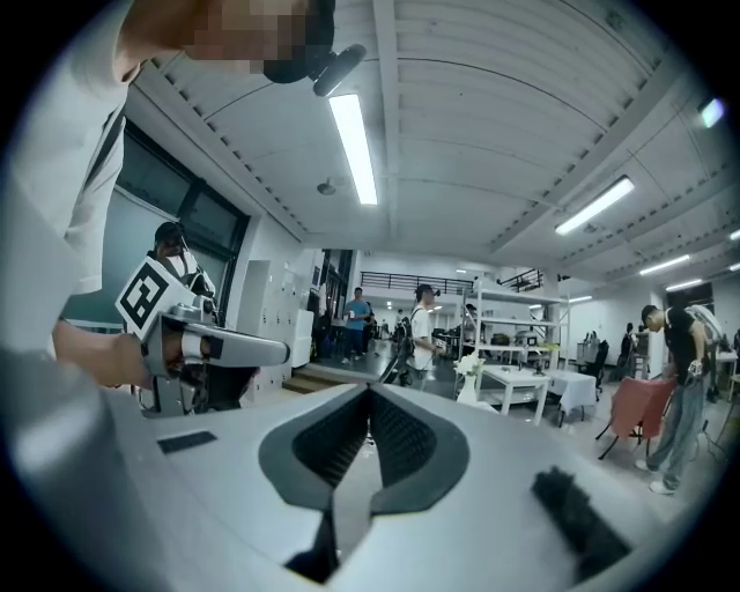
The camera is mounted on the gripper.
Looking at the point at [326, 301] and the point at [252, 230], the camera sits closer to the point at [252, 230].
Looking at the point at [263, 150] and the point at [498, 219], the camera sits closer to the point at [263, 150].
Looking at the point at [363, 259] and the point at [256, 265], the camera sits closer to the point at [256, 265].
